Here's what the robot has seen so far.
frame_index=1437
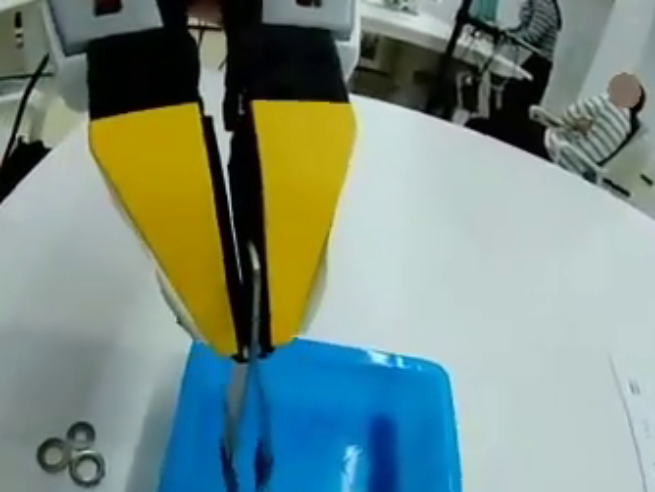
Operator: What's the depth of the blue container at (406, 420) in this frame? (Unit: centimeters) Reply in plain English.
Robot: It's about 20.0 centimeters away.
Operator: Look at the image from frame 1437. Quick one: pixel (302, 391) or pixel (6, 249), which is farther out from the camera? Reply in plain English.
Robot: I think pixel (6, 249).
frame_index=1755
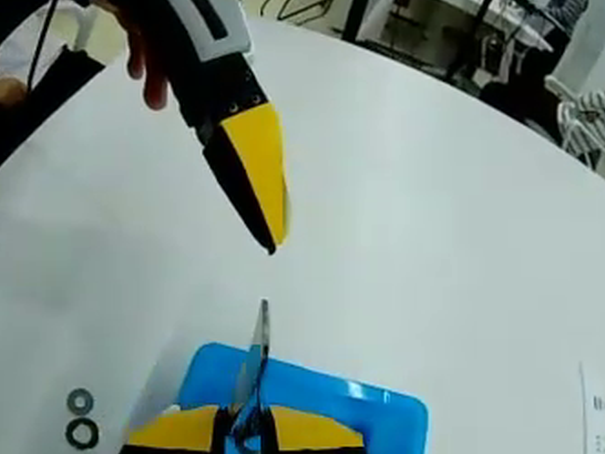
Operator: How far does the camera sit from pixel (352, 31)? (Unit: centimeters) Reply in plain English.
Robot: I'd estimate 80.7 centimeters.
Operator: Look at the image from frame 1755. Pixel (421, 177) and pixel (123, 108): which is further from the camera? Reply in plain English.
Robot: It's pixel (421, 177).
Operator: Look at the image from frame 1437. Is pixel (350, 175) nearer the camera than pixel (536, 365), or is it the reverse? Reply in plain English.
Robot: The nearer one is pixel (536, 365).
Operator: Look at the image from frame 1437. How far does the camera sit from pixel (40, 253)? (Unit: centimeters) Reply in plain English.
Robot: 25.2 centimeters from the camera.
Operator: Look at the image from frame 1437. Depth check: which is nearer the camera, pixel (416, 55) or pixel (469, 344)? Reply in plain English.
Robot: Pixel (469, 344) is nearer.
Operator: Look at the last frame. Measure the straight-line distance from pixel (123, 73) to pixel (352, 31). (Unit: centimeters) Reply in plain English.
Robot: Approximately 61.0 centimeters.
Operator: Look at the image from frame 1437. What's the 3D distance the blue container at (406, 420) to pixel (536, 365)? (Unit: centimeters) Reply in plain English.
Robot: About 15.0 centimeters, straight-line.
